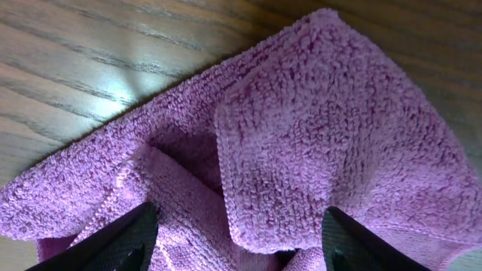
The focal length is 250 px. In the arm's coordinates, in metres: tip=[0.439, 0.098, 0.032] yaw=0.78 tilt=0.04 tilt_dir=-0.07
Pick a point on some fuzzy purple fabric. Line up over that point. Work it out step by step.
Fuzzy purple fabric: pixel (303, 126)
Going straight down, the gripper lands at: (237, 193)
Error right in the picture ≈ 0.027 m
Error up in the picture ≈ 0.031 m
Picture right, in the arm's axes = (cos(yaw), sin(yaw)) = (cos(0.78), sin(0.78)) = (0.711, 0.703)
Picture up, in the arm's axes = (-sin(yaw), cos(yaw)) = (-0.703, 0.711)
Move = error right × picture right + error up × picture up = 0.027 × (0.711, 0.703) + 0.031 × (-0.703, 0.711) = (-0.003, 0.041) m
Target = tip + move = (0.439, 0.098) + (-0.003, 0.041) = (0.436, 0.139) m
Distance to move = √((-0.003)² + 0.041²) = 0.041 m
Lined up already (within 0.02 m)? 0.041 ≥ 0.02, so no
